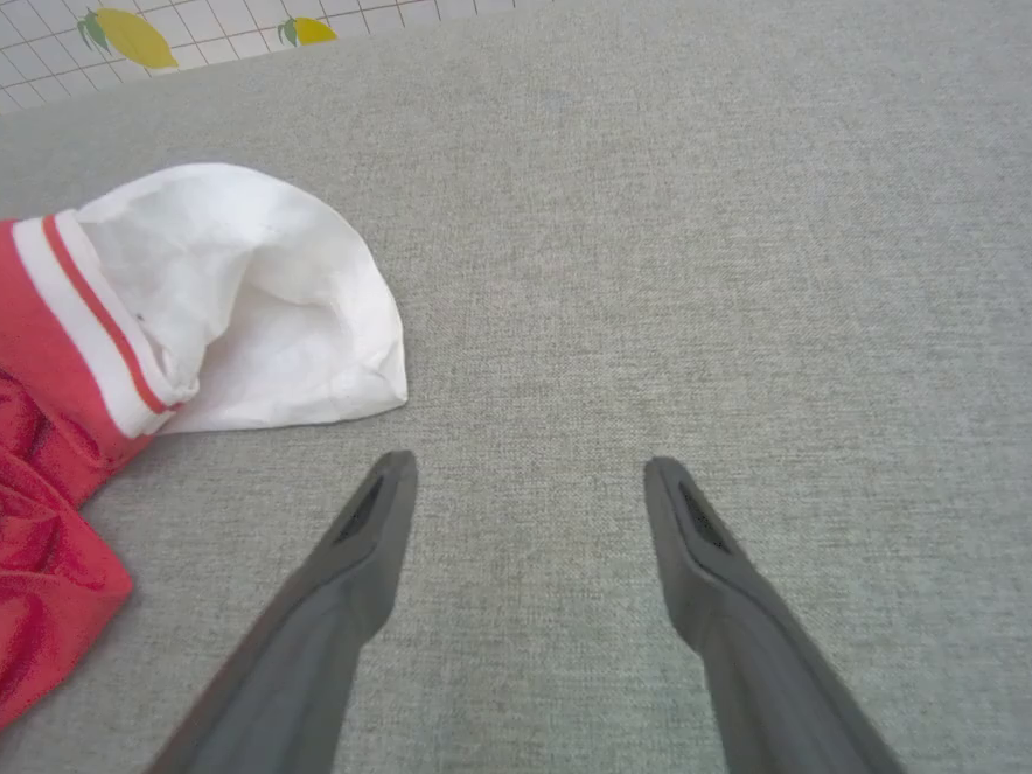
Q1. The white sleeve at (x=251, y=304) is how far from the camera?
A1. 0.168 meters

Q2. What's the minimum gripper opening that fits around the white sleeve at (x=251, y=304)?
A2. 0.063 meters

